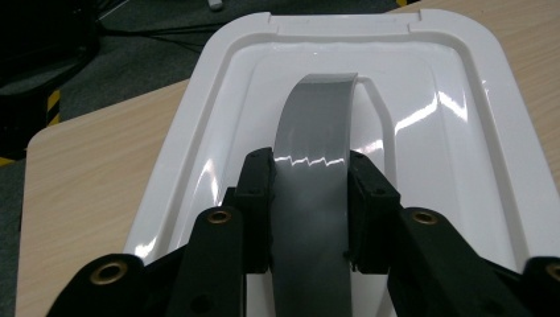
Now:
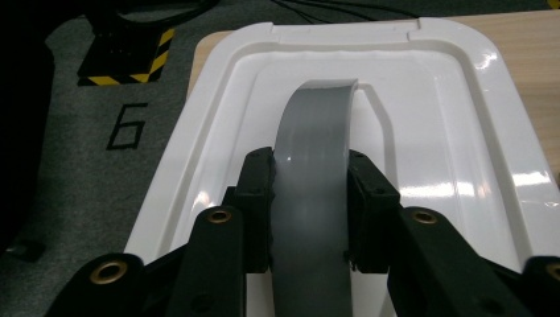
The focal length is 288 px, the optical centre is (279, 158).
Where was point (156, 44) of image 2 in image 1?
[44, 110]
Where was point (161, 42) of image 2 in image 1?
[49, 107]
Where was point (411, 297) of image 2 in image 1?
on the gripper
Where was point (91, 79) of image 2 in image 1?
out of view
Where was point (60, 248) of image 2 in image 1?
out of view
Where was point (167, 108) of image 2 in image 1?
hidden
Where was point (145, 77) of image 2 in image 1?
hidden
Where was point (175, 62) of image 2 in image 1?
hidden
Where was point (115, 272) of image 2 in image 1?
on the gripper
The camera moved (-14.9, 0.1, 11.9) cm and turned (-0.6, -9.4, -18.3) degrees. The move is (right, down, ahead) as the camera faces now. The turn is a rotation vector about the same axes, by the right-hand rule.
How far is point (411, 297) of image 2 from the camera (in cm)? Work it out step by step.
In image 1: it moves with the camera, so can't triangulate
Depth ≈ 6.4 cm
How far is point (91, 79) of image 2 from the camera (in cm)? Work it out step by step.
In image 1: out of view, so can't triangulate
Depth ≈ 114.5 cm
